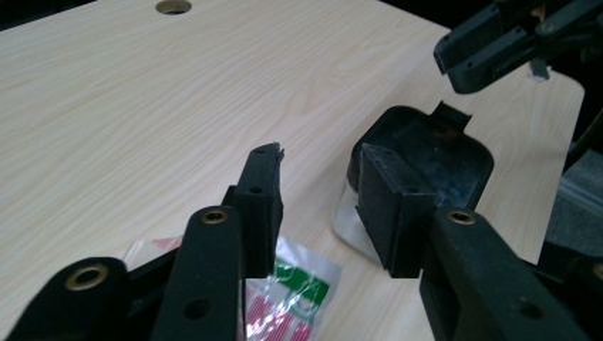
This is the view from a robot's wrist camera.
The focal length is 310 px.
Relative to the camera, the bag at (x=287, y=291) sits at a depth of 8 inches.
From the lens, the spot at pixel (x=305, y=282) is about 9 inches away.
Measured from the camera, the farther of the spot at pixel (x=196, y=192) and the spot at pixel (x=93, y=63) is the spot at pixel (x=93, y=63).
The depth of the spot at pixel (x=43, y=33) is 15 inches.
The Euclidean distance from the spot at pixel (x=302, y=279) to the spot at pixel (x=196, y=192) measures 4 inches.
